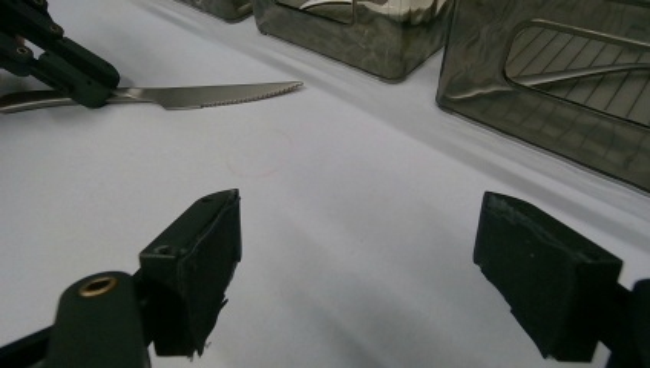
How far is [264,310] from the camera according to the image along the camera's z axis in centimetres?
13.5

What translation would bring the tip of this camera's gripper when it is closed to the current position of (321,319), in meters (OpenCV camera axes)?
(-0.010, 0.044, 0.018)

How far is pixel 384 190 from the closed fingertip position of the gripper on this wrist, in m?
0.06

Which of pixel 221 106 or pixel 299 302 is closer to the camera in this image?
pixel 299 302

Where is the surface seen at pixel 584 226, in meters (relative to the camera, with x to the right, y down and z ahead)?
(0.113, 0.018, 0.143)

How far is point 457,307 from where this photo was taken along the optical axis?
0.419 feet

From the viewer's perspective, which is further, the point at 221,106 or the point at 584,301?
the point at 221,106

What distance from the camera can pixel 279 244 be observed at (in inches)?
6.04

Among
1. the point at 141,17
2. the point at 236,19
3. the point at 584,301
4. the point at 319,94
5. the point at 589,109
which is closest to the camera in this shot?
the point at 584,301

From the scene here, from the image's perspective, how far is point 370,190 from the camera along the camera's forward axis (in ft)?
0.55

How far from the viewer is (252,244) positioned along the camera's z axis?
0.15 m

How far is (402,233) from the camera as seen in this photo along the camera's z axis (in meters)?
0.15

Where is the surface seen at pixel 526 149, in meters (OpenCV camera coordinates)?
(0.107, -0.019, 0.174)

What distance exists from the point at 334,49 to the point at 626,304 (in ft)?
0.71

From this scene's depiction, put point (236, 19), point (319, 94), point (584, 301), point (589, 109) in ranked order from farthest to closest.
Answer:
point (236, 19) → point (319, 94) → point (589, 109) → point (584, 301)

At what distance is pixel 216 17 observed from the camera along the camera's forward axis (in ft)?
1.04

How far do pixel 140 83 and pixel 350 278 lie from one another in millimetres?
225

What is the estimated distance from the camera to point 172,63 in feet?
0.88

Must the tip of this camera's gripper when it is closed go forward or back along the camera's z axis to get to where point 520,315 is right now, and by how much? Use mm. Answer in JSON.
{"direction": "back", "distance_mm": 33}

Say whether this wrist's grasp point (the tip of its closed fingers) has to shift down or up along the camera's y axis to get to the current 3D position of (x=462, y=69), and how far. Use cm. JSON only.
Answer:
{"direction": "up", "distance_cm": 7.0}

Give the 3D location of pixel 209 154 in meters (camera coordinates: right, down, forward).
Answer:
(-0.068, -0.018, 0.197)

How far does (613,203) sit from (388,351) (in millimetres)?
123

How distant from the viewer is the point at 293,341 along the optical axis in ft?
0.41

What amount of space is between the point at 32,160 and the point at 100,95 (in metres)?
0.06

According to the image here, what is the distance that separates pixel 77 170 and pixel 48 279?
7.3cm

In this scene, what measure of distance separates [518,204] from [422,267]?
0.06 m

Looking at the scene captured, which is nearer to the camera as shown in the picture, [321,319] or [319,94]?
[321,319]
